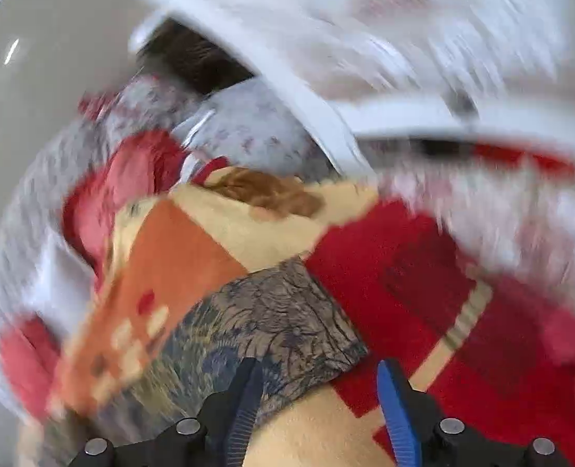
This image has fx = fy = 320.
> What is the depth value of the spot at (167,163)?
Looks like 759 millimetres.
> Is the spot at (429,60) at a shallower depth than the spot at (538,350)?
No
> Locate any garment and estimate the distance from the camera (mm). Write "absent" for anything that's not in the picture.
(267,330), 198 millimetres
